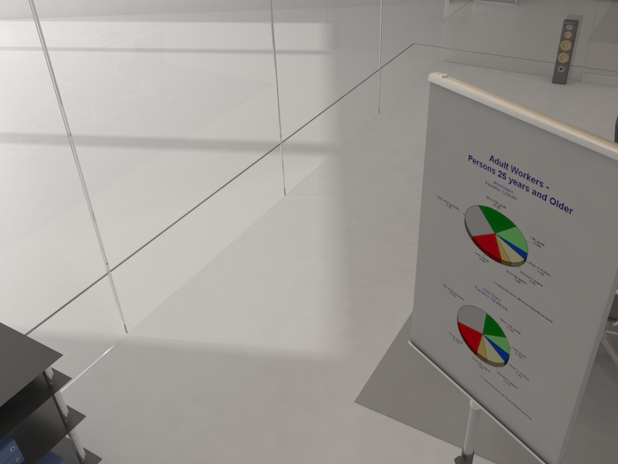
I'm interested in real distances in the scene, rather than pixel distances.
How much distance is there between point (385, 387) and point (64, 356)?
183 cm

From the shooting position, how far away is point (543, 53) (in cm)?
707

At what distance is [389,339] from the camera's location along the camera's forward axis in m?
3.76

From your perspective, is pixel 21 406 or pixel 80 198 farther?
pixel 80 198

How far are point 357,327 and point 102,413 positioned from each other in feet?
5.19

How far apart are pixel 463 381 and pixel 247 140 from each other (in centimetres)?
283

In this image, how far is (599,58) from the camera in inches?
267

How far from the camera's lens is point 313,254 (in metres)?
4.50

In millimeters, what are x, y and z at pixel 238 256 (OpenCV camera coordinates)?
(-525, 185, 4513)

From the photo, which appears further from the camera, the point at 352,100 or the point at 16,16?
the point at 352,100

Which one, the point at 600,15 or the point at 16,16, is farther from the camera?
the point at 600,15

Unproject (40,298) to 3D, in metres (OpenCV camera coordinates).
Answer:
(-1.41, 0.35, 3.21)

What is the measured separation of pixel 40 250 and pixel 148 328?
1.02 m

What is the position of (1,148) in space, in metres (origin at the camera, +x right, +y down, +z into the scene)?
(-1.41, -0.38, 2.78)

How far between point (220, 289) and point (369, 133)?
105 inches

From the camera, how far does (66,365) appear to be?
11.5 ft

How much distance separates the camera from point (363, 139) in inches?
237

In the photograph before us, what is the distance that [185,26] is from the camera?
3.59 m

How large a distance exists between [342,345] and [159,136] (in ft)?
5.54

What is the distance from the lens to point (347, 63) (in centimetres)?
554

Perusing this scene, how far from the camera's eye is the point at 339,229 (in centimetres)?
475

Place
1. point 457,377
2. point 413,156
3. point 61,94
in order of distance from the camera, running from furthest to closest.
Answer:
point 413,156, point 61,94, point 457,377

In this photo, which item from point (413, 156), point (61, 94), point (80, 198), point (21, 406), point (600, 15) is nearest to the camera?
point (21, 406)
